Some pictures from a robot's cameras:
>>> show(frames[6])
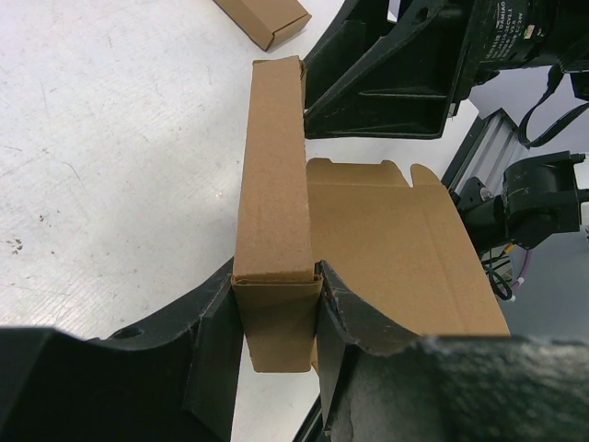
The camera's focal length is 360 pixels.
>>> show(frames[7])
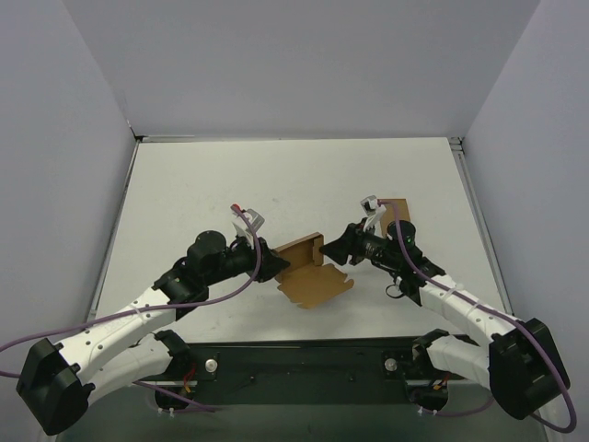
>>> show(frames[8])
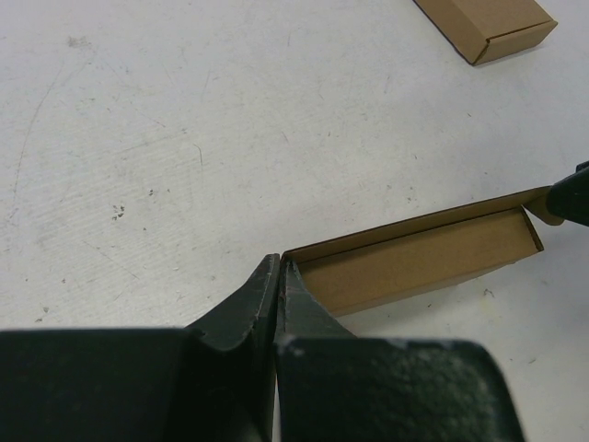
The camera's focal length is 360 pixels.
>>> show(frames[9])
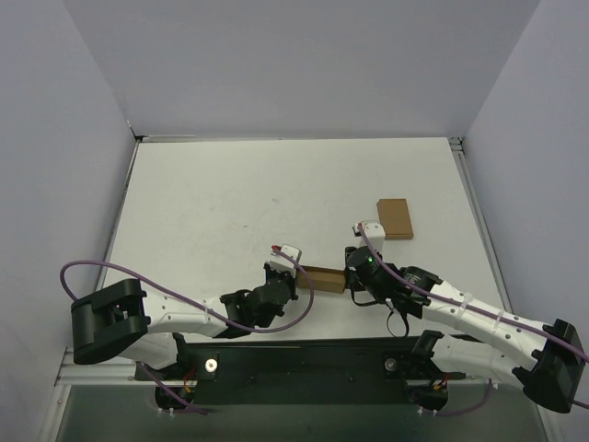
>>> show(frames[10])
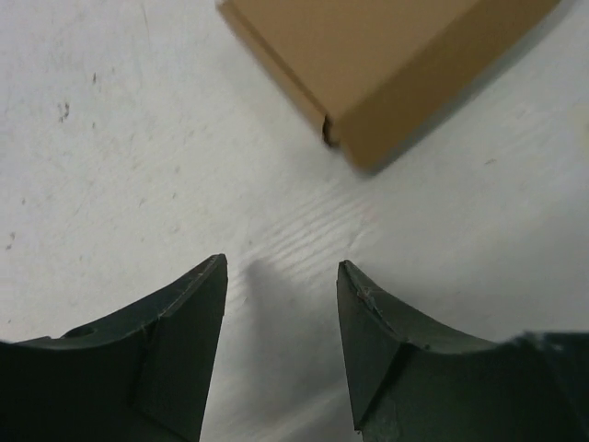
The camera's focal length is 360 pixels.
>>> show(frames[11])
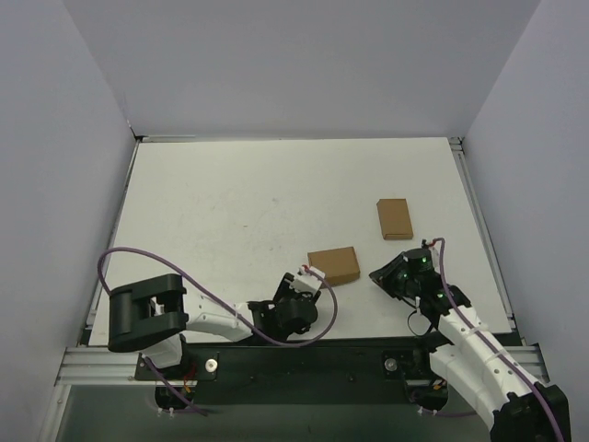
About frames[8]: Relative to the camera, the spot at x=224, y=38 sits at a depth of 326 millimeters.
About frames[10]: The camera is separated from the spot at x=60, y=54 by 221 millimeters.
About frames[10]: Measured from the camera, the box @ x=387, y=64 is 143 millimeters away.
